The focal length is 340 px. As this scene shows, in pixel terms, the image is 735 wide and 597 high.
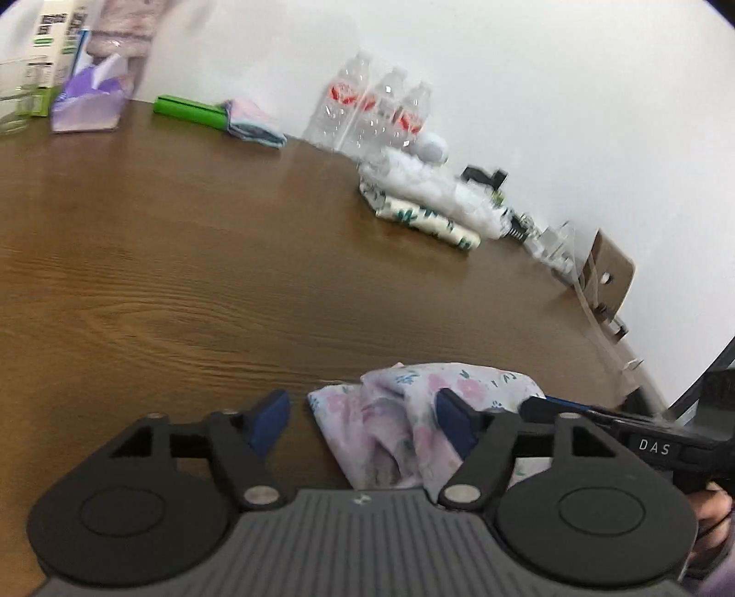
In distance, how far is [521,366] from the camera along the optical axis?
336 mm

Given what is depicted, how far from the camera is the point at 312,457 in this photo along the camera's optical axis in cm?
15.3

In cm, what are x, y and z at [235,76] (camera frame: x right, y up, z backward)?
(-25.5, 46.1, -53.4)

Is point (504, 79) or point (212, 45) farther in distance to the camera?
point (504, 79)

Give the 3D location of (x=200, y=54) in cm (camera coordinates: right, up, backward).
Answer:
(-32.2, 49.9, -47.7)

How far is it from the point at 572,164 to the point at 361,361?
95.5cm

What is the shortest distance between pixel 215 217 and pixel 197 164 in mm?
130

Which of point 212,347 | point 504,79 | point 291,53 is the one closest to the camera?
point 212,347

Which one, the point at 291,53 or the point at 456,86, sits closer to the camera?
the point at 291,53

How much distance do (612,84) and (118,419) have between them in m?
1.200

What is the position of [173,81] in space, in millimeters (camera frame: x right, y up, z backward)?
(-382, 453, -495)

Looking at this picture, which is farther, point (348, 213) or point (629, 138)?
point (629, 138)

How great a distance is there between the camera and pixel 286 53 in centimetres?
52.9

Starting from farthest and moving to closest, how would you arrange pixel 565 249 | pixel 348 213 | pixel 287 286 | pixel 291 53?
1. pixel 565 249
2. pixel 291 53
3. pixel 348 213
4. pixel 287 286

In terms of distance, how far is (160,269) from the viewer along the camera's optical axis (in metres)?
0.202

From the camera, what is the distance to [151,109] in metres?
0.447

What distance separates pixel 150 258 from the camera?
0.206 metres

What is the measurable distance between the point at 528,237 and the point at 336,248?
698mm

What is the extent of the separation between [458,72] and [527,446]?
0.798 meters

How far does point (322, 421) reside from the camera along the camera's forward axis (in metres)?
0.167

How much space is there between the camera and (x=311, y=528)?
5.0cm

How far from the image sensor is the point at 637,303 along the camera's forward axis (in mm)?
1023

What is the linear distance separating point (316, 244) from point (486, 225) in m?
0.322
